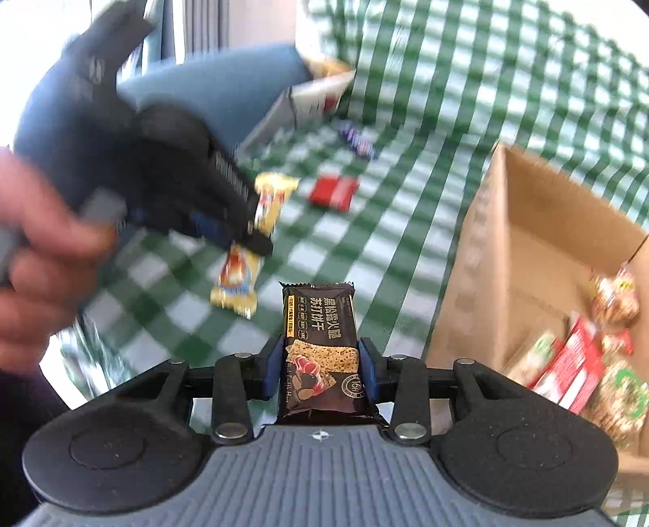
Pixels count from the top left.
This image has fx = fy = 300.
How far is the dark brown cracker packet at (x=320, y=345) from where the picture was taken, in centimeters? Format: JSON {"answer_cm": 12.2}
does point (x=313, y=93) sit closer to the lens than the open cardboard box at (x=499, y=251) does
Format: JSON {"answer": false}
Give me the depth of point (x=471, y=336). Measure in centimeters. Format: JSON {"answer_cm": 15.3}
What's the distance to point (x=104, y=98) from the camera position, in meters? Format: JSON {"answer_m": 0.076}
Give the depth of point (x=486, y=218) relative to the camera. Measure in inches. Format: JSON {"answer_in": 8.9}
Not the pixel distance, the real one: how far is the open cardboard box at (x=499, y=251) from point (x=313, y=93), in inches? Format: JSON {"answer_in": 16.5}
